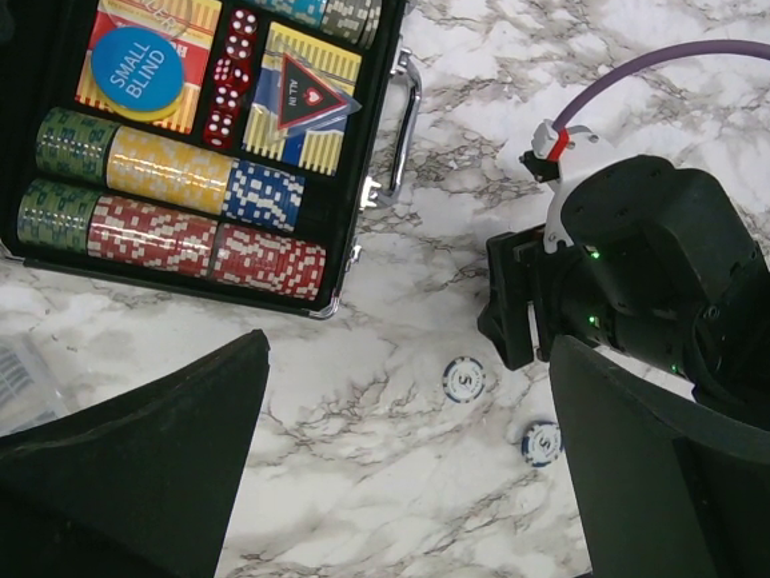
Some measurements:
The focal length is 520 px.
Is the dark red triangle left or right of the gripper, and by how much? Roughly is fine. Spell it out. eight centimetres left
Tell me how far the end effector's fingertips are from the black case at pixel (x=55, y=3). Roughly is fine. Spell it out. thirty-two centimetres
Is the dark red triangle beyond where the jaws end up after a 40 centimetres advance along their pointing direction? no
